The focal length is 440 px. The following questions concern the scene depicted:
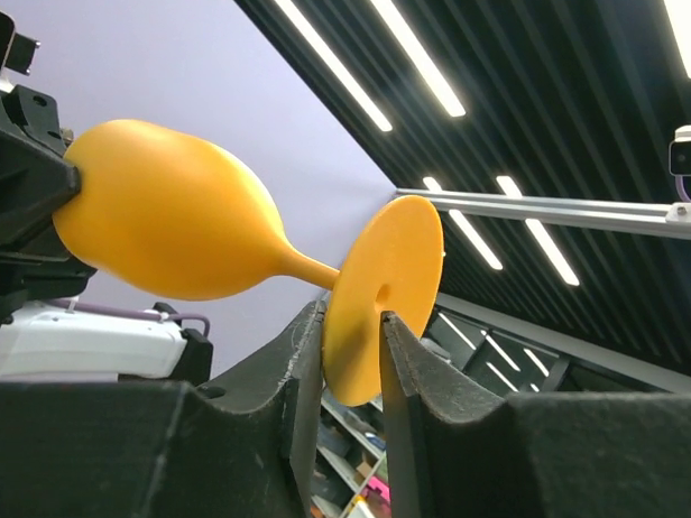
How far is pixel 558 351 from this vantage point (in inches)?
165.14

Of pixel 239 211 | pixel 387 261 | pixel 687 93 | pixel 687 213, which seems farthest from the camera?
pixel 687 93

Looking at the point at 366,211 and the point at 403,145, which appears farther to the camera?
the point at 403,145

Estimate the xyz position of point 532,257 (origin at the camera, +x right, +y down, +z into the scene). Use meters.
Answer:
(1.532, -0.014, 3.555)

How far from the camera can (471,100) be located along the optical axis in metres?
2.460

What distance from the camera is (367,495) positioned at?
390.4 cm

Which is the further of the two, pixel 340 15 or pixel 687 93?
pixel 340 15

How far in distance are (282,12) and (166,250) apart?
3.297m

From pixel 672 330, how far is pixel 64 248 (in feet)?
12.436

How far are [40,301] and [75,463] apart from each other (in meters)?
0.410

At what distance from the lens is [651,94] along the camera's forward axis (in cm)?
174.4

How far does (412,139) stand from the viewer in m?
3.232

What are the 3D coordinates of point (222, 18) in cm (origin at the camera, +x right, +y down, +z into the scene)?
(-22.0, -43.1, 78.4)

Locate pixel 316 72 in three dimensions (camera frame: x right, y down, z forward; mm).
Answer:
(-217, -1426, 3344)

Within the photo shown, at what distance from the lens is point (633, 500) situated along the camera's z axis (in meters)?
0.029

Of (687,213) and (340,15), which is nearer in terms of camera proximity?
(687,213)

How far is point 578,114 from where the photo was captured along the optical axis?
2.020m

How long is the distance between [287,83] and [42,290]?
65.4 centimetres

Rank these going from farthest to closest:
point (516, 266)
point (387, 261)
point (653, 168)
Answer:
point (516, 266)
point (653, 168)
point (387, 261)

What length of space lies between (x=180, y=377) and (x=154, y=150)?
1.145 ft

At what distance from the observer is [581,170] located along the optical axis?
2321 mm

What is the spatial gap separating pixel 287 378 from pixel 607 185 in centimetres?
258.7

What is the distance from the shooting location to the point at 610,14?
1589mm
